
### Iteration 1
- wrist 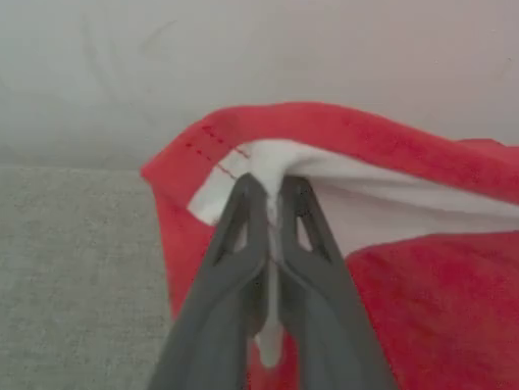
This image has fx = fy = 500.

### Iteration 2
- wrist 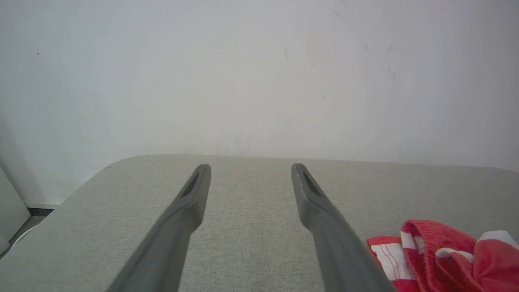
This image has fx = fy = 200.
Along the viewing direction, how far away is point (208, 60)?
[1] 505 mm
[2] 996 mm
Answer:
[1] 505 mm
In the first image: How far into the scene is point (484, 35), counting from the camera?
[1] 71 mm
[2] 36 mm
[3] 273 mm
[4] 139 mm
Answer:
[3] 273 mm
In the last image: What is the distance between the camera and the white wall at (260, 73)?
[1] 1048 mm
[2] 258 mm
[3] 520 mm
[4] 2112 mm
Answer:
[3] 520 mm
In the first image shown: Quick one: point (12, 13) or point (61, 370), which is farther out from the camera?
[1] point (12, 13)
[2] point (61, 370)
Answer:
[1] point (12, 13)
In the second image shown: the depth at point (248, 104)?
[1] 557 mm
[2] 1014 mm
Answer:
[1] 557 mm
